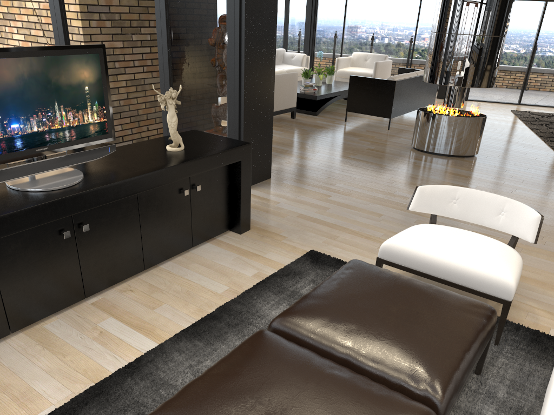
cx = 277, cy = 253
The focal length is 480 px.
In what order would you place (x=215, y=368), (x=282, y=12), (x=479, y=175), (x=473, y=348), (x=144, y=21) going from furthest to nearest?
(x=282, y=12)
(x=479, y=175)
(x=144, y=21)
(x=473, y=348)
(x=215, y=368)

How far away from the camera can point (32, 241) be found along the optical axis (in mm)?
2551

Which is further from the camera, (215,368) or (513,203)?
(513,203)

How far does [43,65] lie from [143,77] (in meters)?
1.18

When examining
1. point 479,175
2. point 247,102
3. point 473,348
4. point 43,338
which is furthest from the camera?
point 479,175

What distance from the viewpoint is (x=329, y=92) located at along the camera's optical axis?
8.60 metres

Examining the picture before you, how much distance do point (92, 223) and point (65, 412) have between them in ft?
3.71

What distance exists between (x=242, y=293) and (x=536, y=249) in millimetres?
2521

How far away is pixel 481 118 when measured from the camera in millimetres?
6162

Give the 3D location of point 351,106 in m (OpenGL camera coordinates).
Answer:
(1.24, 2.44, -7.93)

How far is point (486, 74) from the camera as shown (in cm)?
589

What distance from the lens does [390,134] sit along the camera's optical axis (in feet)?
24.4

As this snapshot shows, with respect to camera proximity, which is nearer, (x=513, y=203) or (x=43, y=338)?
(x=43, y=338)

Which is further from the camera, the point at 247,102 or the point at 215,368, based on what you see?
the point at 247,102

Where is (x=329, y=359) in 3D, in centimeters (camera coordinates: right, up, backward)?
(21, -43, -191)

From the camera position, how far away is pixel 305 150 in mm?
6363

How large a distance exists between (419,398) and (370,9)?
38.5ft

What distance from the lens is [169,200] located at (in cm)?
328

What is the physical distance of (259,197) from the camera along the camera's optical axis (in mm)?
4727

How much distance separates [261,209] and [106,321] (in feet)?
6.60

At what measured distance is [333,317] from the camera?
2.11 metres

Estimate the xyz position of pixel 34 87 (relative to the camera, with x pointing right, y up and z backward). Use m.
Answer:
(-1.28, 0.88, -2.53)

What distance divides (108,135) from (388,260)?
75.2 inches
